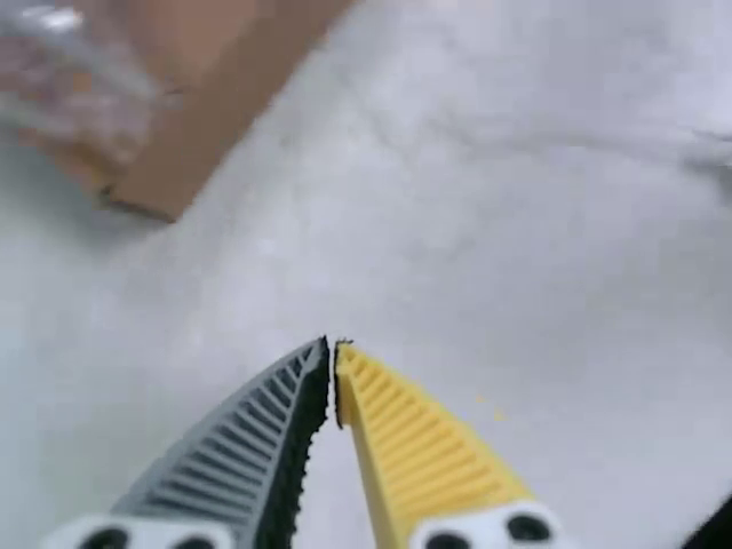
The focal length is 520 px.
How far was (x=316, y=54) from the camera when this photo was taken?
0.821 ft

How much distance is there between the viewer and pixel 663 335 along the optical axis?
205 millimetres

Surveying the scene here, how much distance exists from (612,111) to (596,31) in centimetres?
3.7

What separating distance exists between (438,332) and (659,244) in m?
0.097

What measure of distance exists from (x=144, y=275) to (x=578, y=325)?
20.1cm

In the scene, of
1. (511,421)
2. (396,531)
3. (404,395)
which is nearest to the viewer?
(396,531)

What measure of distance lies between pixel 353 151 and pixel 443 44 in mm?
64

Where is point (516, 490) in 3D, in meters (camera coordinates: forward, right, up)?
(0.086, 0.025, -0.036)

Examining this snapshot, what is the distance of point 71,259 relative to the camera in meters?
0.263

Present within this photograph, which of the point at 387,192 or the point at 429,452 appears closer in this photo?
the point at 429,452

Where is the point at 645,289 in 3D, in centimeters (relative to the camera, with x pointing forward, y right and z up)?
(20.7, 11.1, -0.5)

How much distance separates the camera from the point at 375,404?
0.111 metres

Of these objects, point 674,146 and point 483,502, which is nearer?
point 483,502

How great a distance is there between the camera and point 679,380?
207 millimetres

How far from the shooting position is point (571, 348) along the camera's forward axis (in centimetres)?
21.4

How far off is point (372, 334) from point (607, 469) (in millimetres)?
109

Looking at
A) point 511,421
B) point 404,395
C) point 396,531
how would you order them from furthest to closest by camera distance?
point 511,421 > point 404,395 > point 396,531

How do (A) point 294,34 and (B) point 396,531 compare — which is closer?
(B) point 396,531

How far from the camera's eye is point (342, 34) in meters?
0.249

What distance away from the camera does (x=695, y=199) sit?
0.211 m

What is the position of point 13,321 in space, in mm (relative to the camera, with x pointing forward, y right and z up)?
(265, -182, -23)

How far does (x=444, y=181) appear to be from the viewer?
232mm

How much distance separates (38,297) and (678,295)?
0.296 m
